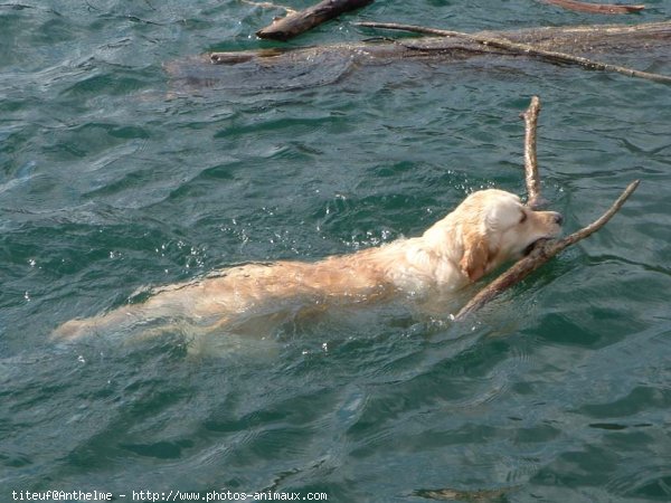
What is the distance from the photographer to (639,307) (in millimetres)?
7891

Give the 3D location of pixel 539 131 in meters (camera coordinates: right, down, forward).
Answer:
(1.99, -1.17, 10.46)

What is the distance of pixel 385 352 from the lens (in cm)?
743

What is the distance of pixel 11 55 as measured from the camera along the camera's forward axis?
12188 millimetres

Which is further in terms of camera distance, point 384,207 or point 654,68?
point 654,68

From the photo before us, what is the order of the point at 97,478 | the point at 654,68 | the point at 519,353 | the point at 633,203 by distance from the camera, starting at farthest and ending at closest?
1. the point at 654,68
2. the point at 633,203
3. the point at 519,353
4. the point at 97,478

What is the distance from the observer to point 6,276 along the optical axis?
26.7 ft

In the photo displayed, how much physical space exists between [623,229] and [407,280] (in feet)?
6.75

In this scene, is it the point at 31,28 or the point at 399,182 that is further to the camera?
the point at 31,28

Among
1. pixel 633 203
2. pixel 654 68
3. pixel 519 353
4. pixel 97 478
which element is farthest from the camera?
pixel 654 68

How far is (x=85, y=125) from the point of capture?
35.0ft

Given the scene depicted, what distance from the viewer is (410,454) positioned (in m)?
6.41

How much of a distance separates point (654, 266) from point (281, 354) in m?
3.10

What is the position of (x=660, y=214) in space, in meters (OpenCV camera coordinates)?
(2.73, -0.32, 9.02)

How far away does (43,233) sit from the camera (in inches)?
344

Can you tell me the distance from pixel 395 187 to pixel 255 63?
2892 millimetres

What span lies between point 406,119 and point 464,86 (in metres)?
0.91

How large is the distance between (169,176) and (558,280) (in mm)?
3700

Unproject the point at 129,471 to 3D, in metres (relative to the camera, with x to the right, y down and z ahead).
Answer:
(-1.21, 1.29, 6.31)

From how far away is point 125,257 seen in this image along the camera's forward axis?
845 cm

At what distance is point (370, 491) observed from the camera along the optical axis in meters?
6.11

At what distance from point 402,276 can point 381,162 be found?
2.04 metres

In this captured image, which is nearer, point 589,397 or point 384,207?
point 589,397
